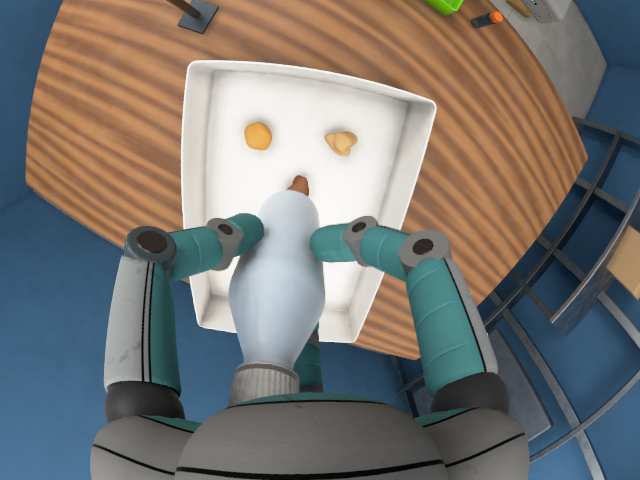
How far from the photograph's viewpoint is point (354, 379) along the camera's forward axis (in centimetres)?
169.4

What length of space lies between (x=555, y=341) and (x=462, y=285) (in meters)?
1.665

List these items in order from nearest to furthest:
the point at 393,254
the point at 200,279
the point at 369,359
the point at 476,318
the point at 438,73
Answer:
1. the point at 476,318
2. the point at 393,254
3. the point at 438,73
4. the point at 200,279
5. the point at 369,359

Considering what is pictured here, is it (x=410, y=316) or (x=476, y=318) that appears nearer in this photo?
(x=476, y=318)

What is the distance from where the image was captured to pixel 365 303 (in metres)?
0.614

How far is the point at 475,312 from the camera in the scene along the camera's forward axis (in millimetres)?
68

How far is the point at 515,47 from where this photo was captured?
38.6 centimetres

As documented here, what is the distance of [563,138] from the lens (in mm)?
505

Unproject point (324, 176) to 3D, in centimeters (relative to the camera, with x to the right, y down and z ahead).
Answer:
(1.0, -13.9, 55.0)

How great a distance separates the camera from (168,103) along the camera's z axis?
439mm

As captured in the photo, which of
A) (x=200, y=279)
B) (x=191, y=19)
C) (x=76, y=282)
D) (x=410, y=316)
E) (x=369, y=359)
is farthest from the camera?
(x=369, y=359)

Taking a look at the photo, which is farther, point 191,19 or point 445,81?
point 445,81

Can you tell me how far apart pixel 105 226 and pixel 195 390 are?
0.932 metres

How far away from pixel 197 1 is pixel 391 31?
410 millimetres

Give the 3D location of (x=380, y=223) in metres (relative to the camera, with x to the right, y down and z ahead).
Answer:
(0.141, -0.038, 0.587)

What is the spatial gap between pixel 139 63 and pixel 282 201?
0.552 m

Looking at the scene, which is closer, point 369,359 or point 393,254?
point 393,254

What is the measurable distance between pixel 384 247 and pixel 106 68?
720 mm

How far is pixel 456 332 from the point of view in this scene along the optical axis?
6.3 cm

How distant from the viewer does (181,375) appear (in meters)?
1.064

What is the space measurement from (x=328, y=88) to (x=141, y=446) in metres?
0.549

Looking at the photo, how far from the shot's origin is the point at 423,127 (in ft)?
1.346

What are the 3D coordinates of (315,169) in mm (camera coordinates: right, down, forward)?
(-10, -152, 541)
